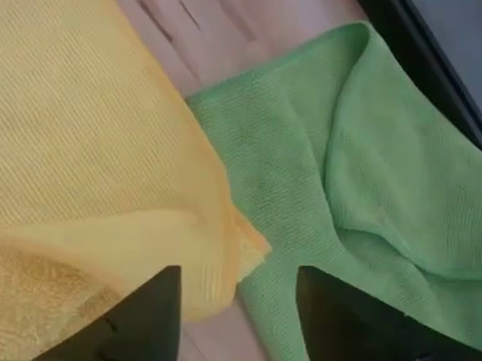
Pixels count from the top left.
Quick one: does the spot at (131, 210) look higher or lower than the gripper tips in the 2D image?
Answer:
Higher.
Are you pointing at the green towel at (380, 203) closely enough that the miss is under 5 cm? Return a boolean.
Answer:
False
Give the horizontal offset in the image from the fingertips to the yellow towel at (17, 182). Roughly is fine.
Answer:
Left by 9 cm.
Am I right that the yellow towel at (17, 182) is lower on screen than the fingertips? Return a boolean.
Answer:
False.
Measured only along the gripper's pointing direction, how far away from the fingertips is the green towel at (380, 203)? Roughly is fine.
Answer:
13 cm.
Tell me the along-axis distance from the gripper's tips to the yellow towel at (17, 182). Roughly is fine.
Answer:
7 cm.
